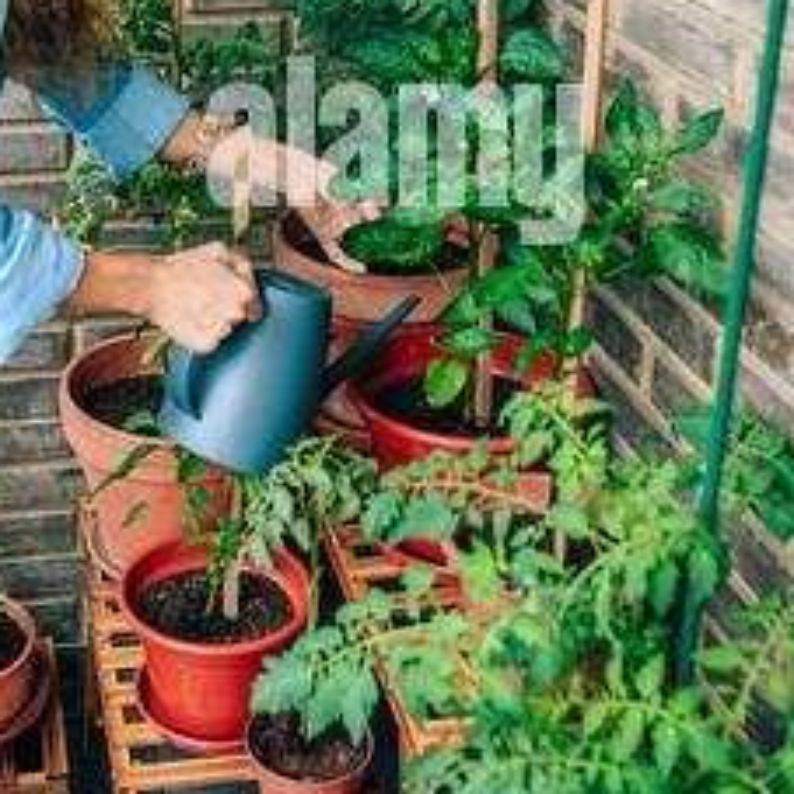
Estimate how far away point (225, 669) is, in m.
1.788
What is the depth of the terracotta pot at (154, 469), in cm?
199.7
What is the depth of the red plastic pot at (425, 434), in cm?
181.9
